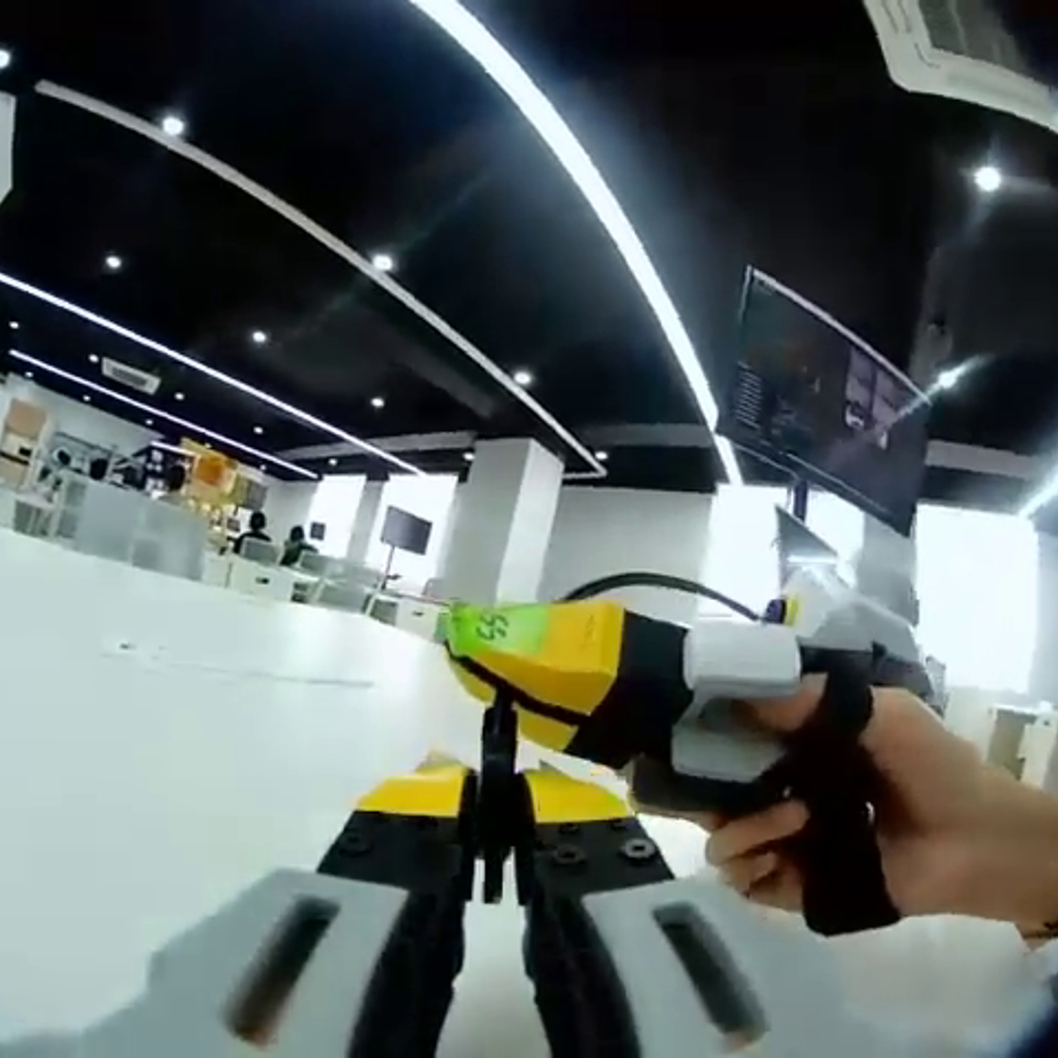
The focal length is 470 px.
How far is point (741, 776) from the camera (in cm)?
10.4
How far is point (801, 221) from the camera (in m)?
1.512
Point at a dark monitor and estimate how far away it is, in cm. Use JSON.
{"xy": [814, 402], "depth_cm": 68.6}
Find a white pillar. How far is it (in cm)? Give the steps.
Position in the image: (505, 505)
Edge pixels: (454, 511), (549, 530)
Size in the image = sqrt((549 - 454)**2 + (530 - 511)**2) = 97 px
Physical size ~ 99.9 cm
Depth = focal length * physical size / size in the image = 470 * 99.9 / 97 = 484.1 cm
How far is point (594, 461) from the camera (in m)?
4.969
